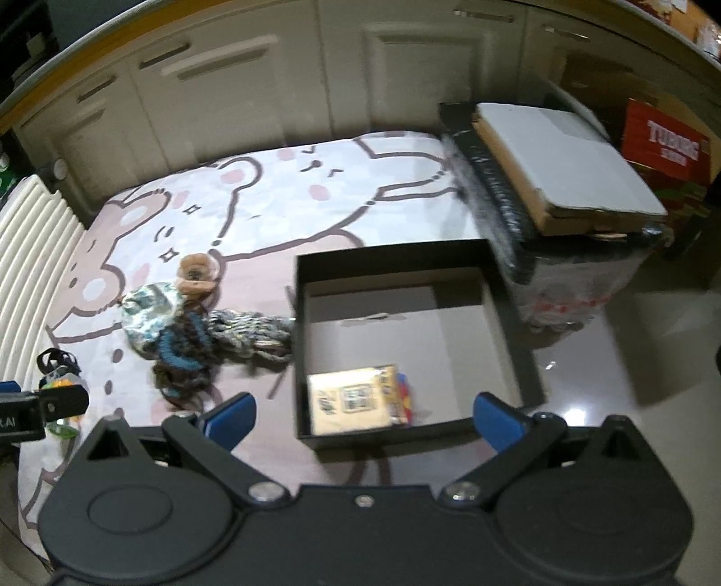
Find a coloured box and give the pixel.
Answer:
(402, 399)

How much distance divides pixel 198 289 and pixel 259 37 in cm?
41.7

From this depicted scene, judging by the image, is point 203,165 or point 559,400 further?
point 203,165

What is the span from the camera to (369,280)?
391 millimetres

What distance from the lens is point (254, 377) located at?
33.3 cm

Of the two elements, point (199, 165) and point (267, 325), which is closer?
point (267, 325)

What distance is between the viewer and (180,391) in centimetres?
30.6

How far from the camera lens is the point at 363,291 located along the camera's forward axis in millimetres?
391

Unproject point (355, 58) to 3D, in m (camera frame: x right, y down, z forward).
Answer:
(-0.019, -0.442, 0.459)

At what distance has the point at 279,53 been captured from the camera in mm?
421

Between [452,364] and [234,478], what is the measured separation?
11.97 inches

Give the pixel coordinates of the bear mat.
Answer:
(280,199)

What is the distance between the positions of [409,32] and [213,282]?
525 millimetres

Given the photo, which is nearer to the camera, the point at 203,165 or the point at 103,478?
the point at 103,478

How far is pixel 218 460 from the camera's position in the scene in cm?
6.2

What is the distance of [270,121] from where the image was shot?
0.52 meters

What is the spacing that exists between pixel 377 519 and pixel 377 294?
34.4cm

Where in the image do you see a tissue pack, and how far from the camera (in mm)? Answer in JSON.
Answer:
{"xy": [349, 406], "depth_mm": 272}

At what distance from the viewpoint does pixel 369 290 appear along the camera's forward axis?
39.1cm

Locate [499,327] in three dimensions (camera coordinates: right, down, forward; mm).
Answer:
(144, 16, 341)
